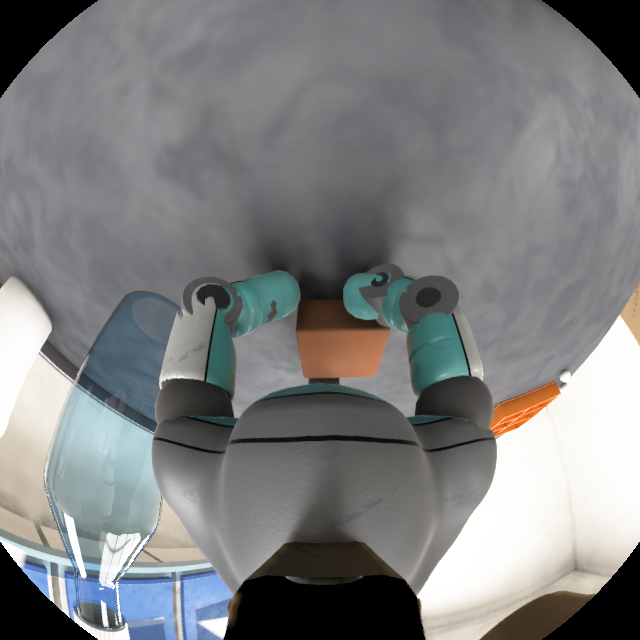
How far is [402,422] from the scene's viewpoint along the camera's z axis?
0.03 metres

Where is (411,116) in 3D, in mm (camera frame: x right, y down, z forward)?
(36, -81, 63)

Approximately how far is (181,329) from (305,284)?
0.08 meters

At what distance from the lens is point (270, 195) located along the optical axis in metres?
0.09

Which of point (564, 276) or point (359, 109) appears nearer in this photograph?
point (359, 109)

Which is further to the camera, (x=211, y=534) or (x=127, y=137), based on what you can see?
(x=127, y=137)

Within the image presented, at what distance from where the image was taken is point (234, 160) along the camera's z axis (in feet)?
0.26

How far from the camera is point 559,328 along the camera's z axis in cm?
15.8

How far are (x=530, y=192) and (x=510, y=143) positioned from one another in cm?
3.2

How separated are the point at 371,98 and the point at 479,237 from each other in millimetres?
88

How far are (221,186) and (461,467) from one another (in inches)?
5.04

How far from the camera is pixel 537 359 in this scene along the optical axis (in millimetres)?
200

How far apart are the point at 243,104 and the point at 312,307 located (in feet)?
0.35

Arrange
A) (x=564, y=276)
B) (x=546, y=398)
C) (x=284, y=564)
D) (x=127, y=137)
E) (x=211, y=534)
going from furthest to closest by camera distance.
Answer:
(x=546, y=398) → (x=564, y=276) → (x=127, y=137) → (x=211, y=534) → (x=284, y=564)

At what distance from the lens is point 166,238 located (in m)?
0.10

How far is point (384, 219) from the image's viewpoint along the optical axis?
0.327 feet

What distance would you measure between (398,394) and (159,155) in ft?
0.90

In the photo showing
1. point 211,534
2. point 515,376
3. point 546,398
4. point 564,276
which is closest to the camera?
point 211,534

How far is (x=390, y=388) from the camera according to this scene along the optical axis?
8.73 inches

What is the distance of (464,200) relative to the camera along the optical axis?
88 millimetres

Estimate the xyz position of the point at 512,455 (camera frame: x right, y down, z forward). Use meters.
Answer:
(2.563, 1.804, 1.998)

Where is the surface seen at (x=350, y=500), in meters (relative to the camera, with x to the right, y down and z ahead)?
(0.004, 0.023, 0.023)

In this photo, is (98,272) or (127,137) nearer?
(127,137)
